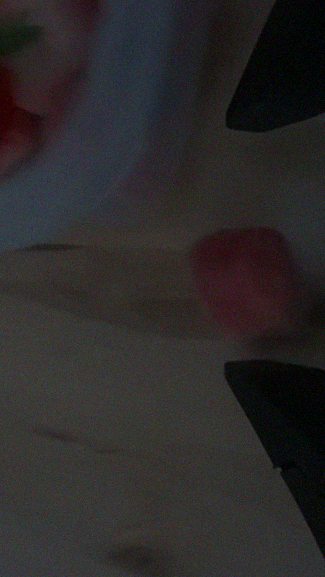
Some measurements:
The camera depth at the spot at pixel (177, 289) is 123 mm.
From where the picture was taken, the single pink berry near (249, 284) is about 94 mm away.
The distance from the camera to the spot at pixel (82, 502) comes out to 126 mm.
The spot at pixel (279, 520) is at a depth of 109 mm.
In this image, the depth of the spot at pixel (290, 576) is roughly 106 mm.
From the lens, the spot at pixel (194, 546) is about 115 mm away.
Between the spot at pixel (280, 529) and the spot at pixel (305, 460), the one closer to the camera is the spot at pixel (305, 460).
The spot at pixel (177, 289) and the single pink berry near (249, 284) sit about 32 mm from each other.
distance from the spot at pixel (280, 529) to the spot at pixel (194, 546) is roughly 23 mm
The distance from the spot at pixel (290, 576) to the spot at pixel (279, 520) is 13 mm.
